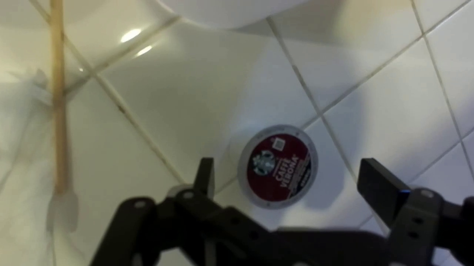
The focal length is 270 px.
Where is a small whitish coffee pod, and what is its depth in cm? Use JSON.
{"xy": [278, 167], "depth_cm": 15.6}
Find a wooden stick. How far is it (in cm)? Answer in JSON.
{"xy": [59, 96], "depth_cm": 15.5}
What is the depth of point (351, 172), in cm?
22.8
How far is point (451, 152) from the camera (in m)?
0.257
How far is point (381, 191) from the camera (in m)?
0.136
